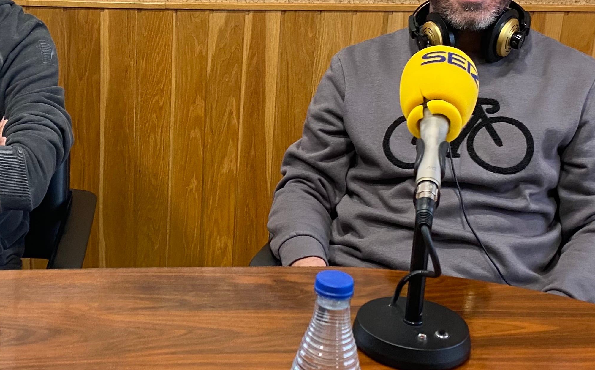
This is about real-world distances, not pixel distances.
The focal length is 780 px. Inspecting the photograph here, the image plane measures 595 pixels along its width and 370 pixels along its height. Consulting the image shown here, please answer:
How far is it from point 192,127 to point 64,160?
79 cm

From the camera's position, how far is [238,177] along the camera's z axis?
2529 millimetres

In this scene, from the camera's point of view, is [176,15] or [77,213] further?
[176,15]

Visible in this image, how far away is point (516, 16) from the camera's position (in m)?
1.76

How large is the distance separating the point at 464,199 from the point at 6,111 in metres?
1.01

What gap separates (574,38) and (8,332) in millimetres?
2083

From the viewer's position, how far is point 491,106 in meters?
1.72

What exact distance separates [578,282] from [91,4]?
149 cm

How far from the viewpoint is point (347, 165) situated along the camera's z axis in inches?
71.0

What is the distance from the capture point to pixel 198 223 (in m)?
2.56

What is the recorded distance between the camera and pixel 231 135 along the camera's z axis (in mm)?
2471

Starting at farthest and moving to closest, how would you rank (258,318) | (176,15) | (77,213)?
(176,15) → (77,213) → (258,318)

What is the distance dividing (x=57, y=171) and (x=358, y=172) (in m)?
0.67

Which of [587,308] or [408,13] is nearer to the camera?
[587,308]

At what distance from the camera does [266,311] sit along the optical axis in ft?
3.73

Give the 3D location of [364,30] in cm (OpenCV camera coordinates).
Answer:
(20, -48, 242)

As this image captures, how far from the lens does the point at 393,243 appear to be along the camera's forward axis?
1.66m

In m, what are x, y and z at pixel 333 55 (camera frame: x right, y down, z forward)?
(0.11, -0.40, 2.43)

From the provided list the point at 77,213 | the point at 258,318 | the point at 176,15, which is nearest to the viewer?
the point at 258,318

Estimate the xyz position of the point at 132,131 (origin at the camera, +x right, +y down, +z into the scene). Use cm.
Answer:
(-52, -17, 239)

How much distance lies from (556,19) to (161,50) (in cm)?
123

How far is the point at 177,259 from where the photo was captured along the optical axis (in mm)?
2588
